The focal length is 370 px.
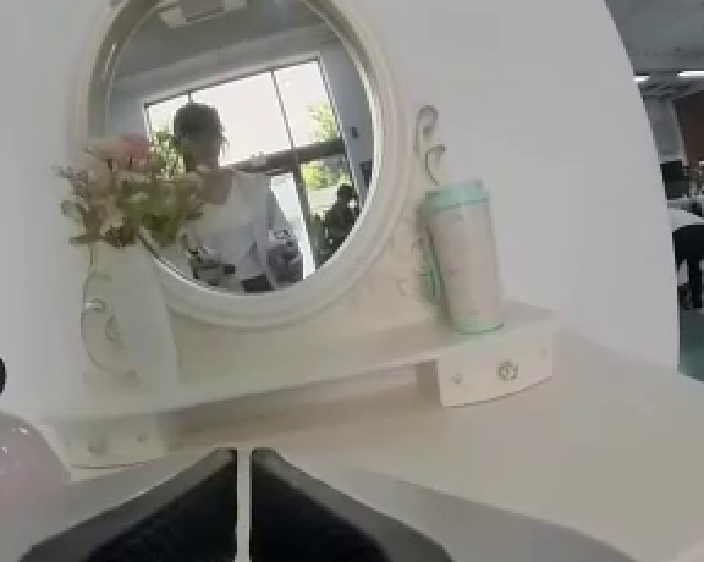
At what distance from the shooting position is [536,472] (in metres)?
0.33

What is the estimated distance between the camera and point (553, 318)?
1.644ft

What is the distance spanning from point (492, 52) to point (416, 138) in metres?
0.22

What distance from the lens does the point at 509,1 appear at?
57.8 centimetres

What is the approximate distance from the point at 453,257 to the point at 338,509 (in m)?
0.43

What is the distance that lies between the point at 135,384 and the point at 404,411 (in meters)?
0.40

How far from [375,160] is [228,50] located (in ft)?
1.00

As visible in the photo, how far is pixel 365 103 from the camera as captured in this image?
56.3 centimetres

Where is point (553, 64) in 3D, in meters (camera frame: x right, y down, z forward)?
(0.378, -0.374, 0.602)

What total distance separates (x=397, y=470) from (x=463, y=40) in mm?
631

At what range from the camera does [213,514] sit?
85 mm

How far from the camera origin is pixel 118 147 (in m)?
0.36

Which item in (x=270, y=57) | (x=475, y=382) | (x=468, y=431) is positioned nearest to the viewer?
(x=468, y=431)

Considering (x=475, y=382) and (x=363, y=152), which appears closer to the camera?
(x=475, y=382)

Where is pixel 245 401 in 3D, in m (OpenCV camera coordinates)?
(-0.157, 0.189, 0.538)

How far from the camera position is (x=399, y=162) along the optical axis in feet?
1.79

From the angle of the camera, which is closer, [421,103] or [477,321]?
[477,321]

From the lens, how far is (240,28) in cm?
52.5

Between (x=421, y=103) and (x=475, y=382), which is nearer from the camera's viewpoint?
(x=475, y=382)

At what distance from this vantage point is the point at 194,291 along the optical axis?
1.697 feet

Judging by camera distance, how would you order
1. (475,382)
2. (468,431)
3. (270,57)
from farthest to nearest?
(270,57), (475,382), (468,431)

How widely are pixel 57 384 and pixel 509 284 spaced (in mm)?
797

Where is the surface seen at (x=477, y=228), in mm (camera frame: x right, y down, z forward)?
(155, -63, 461)
